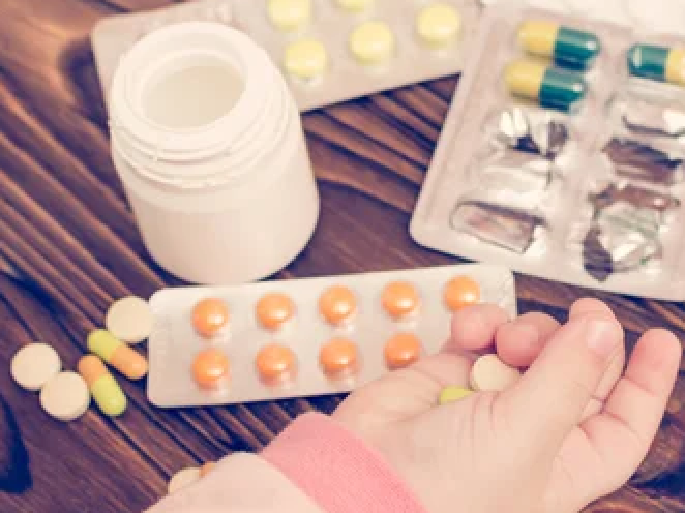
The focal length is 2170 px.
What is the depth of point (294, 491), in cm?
44.8
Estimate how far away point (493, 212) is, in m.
0.535
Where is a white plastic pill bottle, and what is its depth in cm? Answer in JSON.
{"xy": [212, 154], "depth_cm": 48.3}
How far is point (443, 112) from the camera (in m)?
0.552
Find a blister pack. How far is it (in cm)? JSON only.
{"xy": [338, 21], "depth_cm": 56.3}
